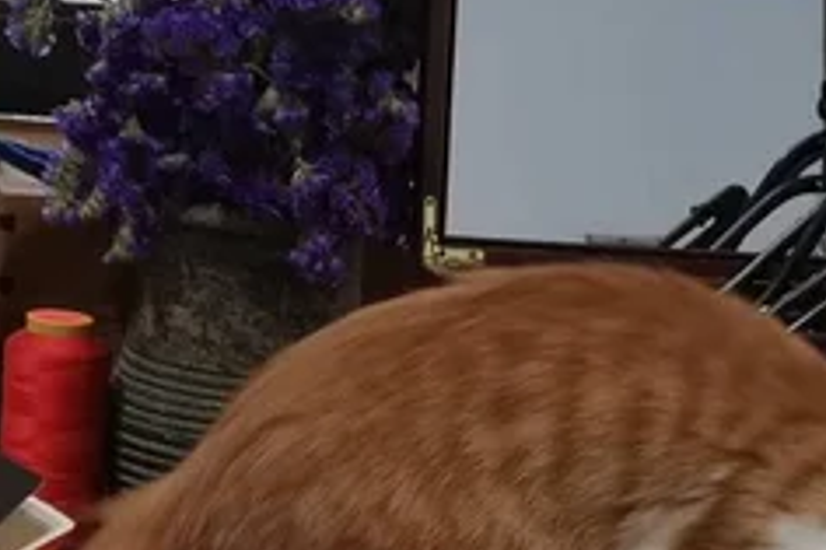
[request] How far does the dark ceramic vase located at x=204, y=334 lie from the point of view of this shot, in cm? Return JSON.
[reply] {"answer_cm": 202.6}
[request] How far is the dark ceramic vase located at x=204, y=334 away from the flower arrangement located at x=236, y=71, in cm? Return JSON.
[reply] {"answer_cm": 15.0}
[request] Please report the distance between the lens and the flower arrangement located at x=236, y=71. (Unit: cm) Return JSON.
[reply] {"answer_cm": 196.5}
